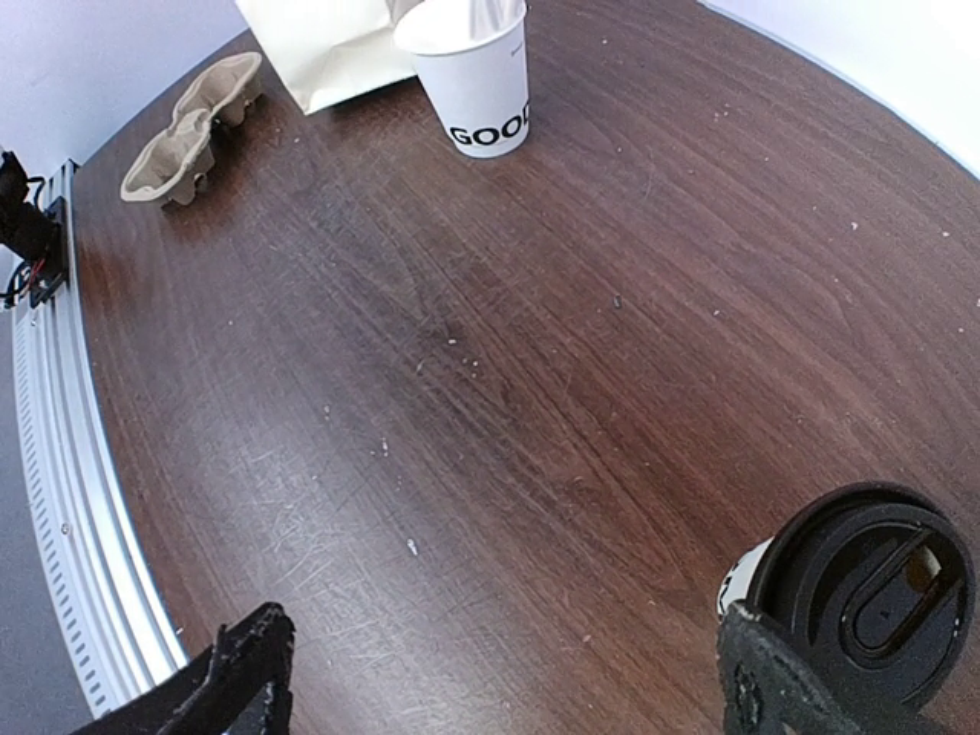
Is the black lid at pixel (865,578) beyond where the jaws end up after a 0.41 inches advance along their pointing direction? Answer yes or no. Yes
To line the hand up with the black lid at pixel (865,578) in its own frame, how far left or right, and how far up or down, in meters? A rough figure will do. The gripper should go 0.11 meters to the right and 0.02 meters down.
